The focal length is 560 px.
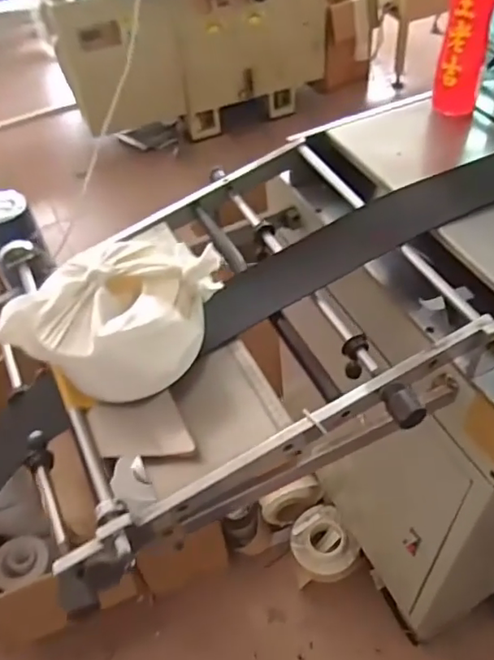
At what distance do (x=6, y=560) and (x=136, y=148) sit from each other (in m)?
1.885

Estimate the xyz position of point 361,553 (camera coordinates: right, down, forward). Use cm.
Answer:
(26.1, 51.4, 120.2)

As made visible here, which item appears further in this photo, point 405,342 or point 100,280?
point 405,342

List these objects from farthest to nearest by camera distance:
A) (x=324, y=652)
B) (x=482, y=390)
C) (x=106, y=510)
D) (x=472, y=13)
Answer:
1. (x=324, y=652)
2. (x=472, y=13)
3. (x=482, y=390)
4. (x=106, y=510)

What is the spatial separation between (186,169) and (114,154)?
12.42 inches

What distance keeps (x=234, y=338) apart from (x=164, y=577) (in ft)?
3.189

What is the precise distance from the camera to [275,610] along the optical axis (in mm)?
1280

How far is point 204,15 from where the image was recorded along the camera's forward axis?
2.393m

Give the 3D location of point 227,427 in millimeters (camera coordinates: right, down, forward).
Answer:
(-19, 102, 559)

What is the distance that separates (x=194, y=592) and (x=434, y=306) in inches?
40.61

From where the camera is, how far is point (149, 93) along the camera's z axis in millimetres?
2535

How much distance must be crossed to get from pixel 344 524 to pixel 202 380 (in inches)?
31.29

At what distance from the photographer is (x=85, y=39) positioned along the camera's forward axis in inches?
92.75

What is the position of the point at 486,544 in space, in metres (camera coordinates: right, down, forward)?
(0.562, 0.503, 1.214)

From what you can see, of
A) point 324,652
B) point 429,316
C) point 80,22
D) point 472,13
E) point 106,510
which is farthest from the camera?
point 80,22

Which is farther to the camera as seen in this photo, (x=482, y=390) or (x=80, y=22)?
(x=80, y=22)

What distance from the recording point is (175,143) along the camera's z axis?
2.672 meters

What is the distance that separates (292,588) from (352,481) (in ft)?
1.142

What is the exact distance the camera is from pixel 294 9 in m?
2.533

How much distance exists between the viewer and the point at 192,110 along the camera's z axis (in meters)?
2.620

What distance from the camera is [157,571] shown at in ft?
4.416

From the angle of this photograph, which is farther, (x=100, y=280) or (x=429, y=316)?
(x=429, y=316)

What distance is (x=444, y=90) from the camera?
0.784 m
